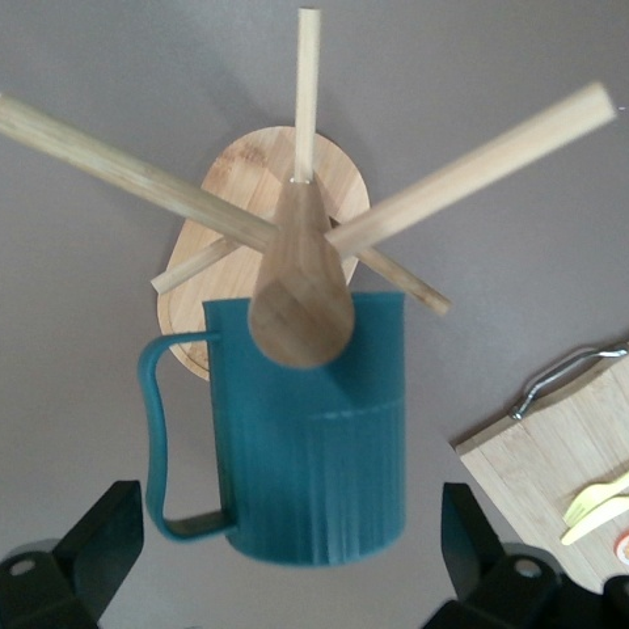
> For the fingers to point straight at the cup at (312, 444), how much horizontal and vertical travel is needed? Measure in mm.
7 mm to the right / 22 mm up
